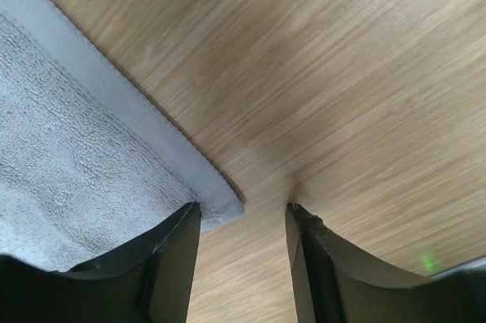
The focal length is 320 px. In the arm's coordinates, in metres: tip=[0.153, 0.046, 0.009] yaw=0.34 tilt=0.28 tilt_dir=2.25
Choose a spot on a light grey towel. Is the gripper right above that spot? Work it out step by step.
Light grey towel: at (86, 166)
Spot straight below the gripper: (242, 207)
Error right in the image: about -0.070 m
Error up in the image: about 0.019 m
Image right, in the arm's axes = (cos(yaw), sin(yaw)) = (cos(0.34), sin(0.34)) = (0.943, 0.333)
Image up, in the arm's axes = (-sin(yaw), cos(yaw)) = (-0.333, 0.943)
Move = error right * image right + error up * image up = -0.070 * (0.943, 0.333) + 0.019 * (-0.333, 0.943) = (-0.072, -0.005) m
Target = tip + move = (0.153, 0.046) + (-0.072, -0.005) = (0.081, 0.041) m
Length of the move = sqrt((-0.072)^2 + (-0.005)^2) = 0.072 m
Lined up (within 0.02 m)? 0.072 >= 0.02, so no
